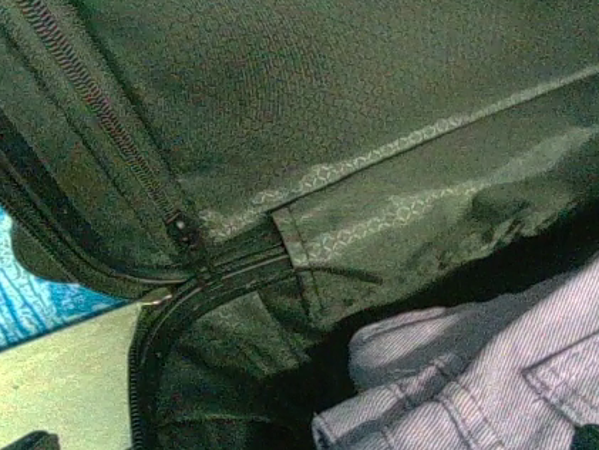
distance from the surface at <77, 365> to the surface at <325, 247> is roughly 0.190 m
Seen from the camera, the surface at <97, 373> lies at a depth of 0.331 m.
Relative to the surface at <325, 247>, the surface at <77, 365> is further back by 0.092 m.
